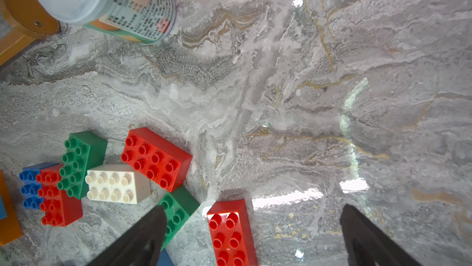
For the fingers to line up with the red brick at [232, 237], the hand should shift 1.7 cm left.
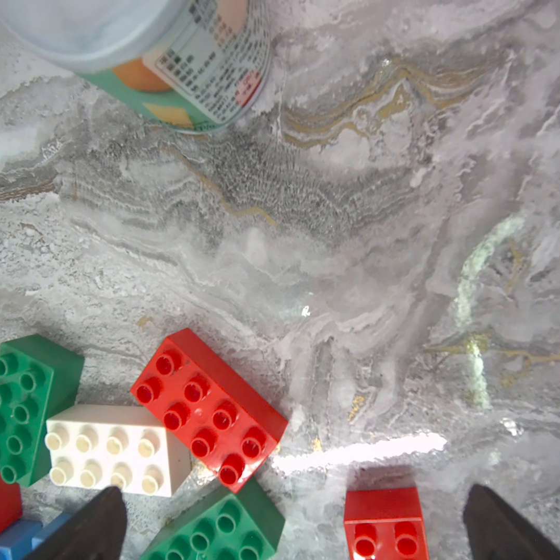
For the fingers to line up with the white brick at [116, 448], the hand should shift 8.1 cm left.
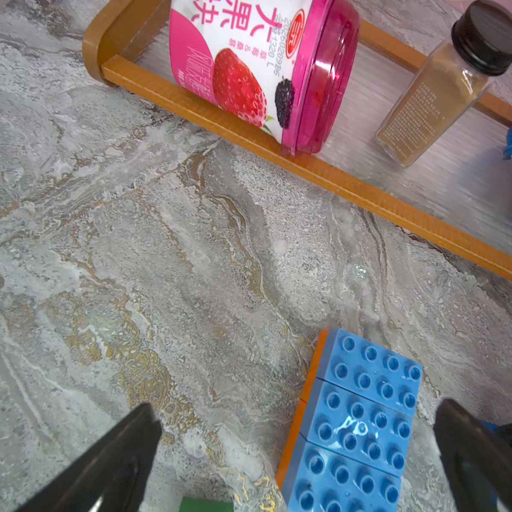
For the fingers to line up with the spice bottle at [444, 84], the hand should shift 9.8 cm right.
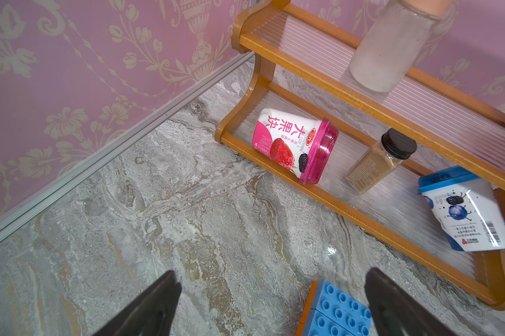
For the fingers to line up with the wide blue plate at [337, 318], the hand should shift 7.0 cm right.
